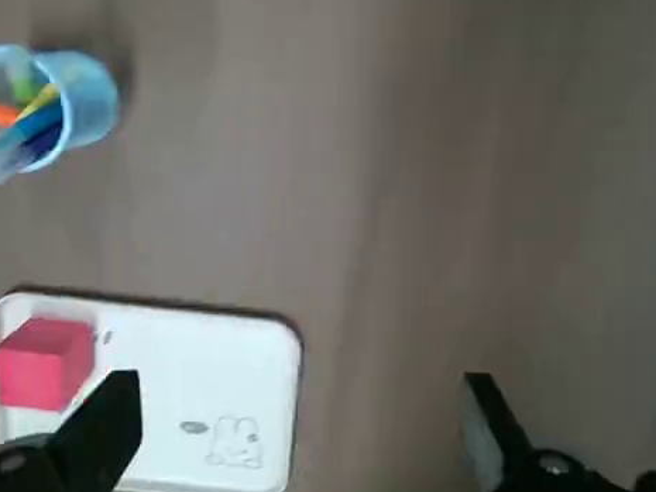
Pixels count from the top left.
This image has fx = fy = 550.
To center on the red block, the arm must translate left.
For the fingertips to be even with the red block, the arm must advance twelve inches.
